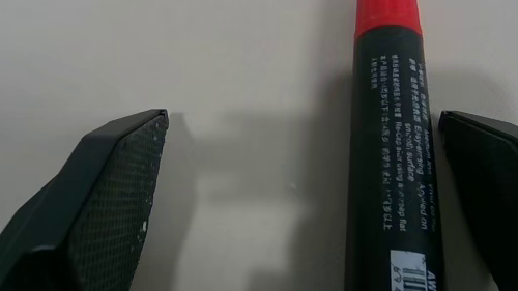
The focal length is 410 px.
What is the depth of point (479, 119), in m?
0.086
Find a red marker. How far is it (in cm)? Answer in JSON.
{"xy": [391, 154], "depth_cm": 8.1}
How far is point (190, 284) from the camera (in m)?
0.088
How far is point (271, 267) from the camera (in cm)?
8.9
